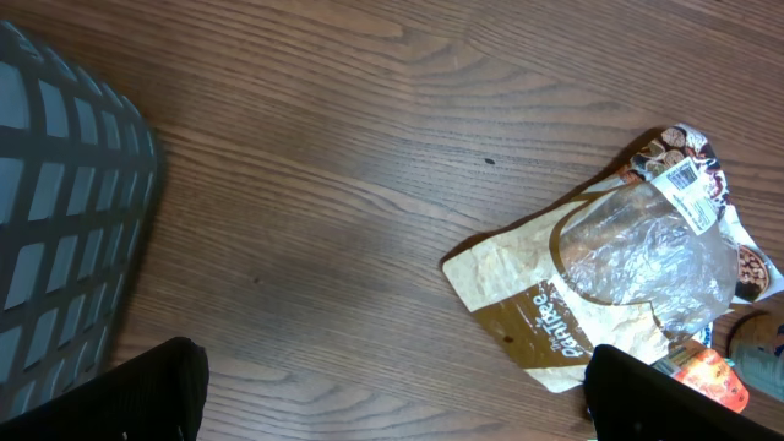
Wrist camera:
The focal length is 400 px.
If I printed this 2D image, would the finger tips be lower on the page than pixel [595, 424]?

no

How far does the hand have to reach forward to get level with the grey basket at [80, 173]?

approx. 10.4 cm

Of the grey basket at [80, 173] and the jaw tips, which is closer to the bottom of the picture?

the jaw tips

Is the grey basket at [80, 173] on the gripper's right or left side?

left

